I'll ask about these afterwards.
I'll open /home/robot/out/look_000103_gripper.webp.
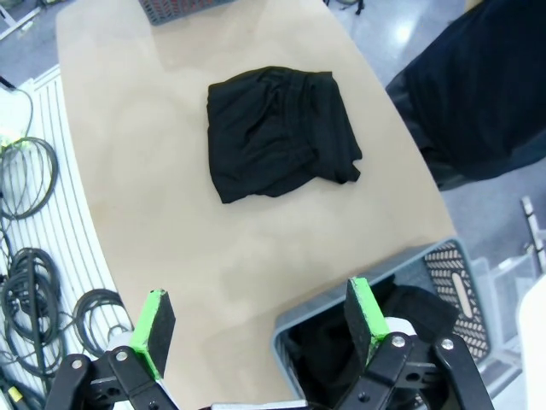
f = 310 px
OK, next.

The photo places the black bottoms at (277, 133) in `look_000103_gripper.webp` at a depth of 482 mm.
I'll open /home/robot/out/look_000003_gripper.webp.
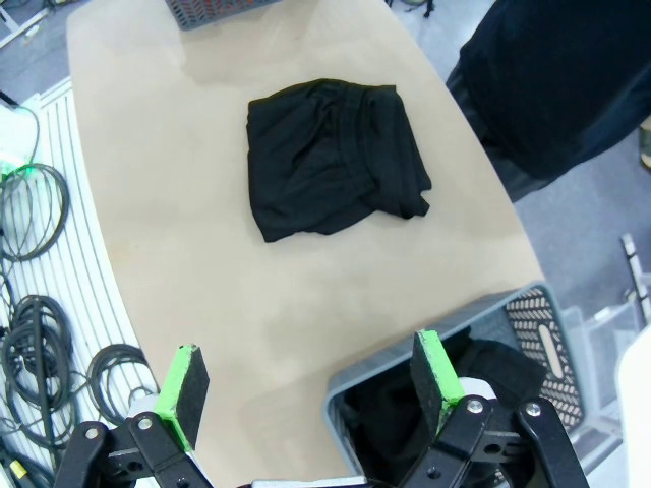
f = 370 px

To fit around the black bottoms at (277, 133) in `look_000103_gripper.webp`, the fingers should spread 242 mm.
